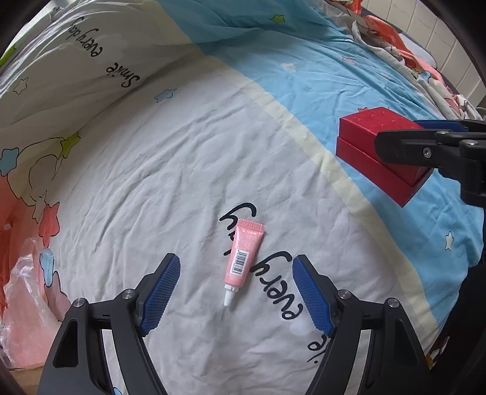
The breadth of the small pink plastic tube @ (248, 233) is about 1.9 cm.
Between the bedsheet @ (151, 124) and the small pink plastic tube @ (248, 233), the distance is 19.1 cm.
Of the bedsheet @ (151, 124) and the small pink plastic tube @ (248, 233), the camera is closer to the small pink plastic tube.
